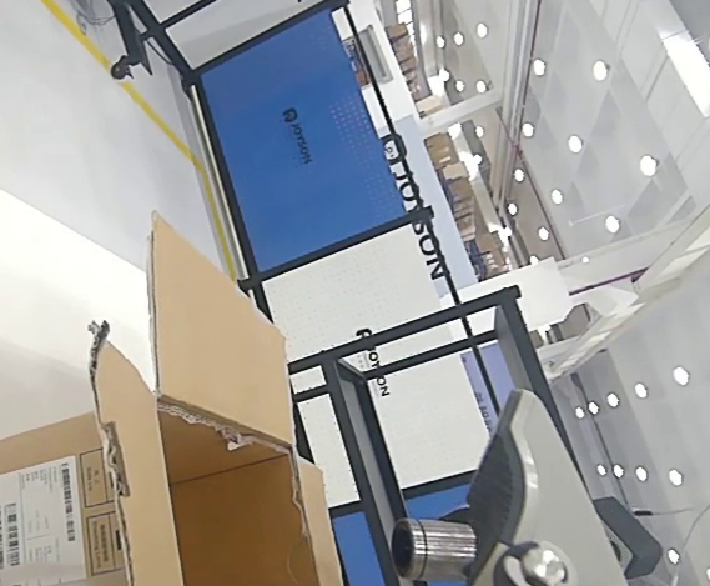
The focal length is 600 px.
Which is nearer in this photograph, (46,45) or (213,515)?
(213,515)

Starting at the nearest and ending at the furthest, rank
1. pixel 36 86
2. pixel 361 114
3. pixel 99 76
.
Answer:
pixel 36 86 < pixel 99 76 < pixel 361 114

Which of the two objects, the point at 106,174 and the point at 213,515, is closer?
the point at 213,515

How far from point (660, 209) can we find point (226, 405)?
645.7cm

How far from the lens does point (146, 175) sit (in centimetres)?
273.0

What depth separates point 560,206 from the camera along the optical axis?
6715 mm

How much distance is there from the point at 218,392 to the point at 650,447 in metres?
7.694

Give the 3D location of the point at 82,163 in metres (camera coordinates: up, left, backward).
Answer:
(0.499, 1.003, -2.148)

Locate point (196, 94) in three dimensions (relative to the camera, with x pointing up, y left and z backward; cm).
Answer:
(129.2, 101.7, -392.0)

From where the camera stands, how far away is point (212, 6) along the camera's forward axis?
3587 mm

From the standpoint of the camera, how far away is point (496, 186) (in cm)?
651.6

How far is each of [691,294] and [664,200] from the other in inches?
48.92

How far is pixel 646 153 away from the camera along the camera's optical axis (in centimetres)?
611.3

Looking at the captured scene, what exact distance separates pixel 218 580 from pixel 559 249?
6.530 meters

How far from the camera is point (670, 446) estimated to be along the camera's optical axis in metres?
7.137

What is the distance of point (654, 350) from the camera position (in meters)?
7.287

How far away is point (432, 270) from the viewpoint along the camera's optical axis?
3413 mm

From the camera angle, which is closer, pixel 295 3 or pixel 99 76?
pixel 99 76

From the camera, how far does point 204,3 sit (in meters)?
3.386

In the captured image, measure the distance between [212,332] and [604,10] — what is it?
609.1 centimetres

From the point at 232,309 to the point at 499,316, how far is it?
0.753 meters

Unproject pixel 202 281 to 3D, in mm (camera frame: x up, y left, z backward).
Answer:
(10, 113, -444)

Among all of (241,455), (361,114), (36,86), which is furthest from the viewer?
(361,114)
